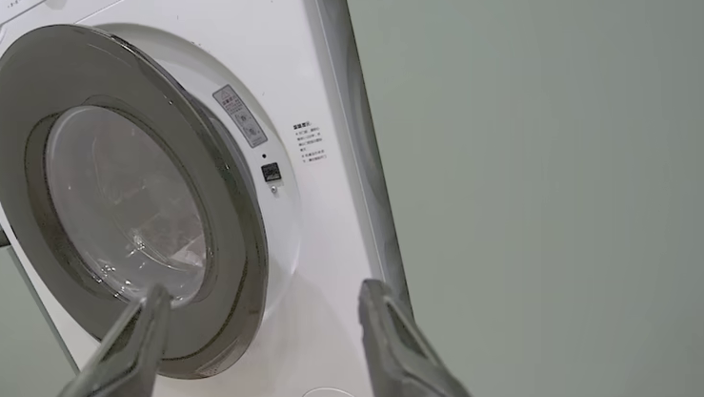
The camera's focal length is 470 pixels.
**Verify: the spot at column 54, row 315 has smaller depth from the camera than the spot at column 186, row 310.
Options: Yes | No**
No

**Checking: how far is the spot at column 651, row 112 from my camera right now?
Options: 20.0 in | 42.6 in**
20.0 in

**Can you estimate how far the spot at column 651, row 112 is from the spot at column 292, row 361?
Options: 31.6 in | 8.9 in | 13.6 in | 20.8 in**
20.8 in

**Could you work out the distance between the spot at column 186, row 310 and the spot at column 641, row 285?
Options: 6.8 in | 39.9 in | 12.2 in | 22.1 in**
22.1 in

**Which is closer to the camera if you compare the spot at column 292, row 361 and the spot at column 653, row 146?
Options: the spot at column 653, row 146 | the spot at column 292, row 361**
the spot at column 653, row 146

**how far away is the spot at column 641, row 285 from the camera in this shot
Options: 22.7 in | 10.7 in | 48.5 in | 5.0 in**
22.7 in

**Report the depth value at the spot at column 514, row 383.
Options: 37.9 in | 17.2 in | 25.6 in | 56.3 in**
25.6 in

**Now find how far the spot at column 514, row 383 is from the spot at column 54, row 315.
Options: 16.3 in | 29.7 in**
29.7 in

